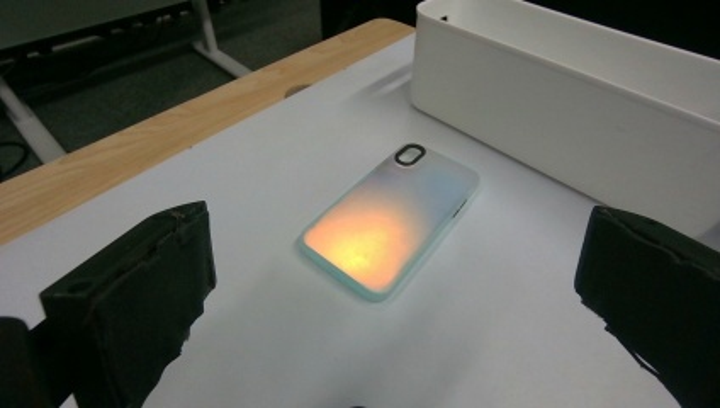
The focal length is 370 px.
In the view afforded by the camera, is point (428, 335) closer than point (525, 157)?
Yes

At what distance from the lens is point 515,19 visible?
0.343 metres

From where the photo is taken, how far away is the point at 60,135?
50.67 inches

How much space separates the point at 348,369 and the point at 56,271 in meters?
0.195

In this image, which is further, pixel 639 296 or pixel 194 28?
pixel 194 28

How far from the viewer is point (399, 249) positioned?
0.257 m

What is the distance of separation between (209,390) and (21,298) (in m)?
0.134

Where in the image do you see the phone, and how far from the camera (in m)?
(389, 223), 0.269 m

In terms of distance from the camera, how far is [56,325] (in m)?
0.052

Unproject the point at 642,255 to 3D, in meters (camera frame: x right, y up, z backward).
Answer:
(0.052, -0.010, -0.067)

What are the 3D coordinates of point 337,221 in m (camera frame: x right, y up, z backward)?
(-0.016, -0.013, -0.268)

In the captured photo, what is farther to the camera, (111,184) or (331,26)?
(331,26)

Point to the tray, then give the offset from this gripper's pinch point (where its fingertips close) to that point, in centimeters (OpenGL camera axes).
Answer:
[569, 85], offset (13.7, 8.9, -14.4)

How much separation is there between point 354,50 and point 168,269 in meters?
0.480

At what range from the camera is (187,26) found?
74.61 inches

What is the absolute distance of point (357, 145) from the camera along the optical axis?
1.089 ft

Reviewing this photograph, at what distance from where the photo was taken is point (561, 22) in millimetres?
318

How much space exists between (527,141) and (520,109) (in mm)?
29

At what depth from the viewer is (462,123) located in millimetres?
340
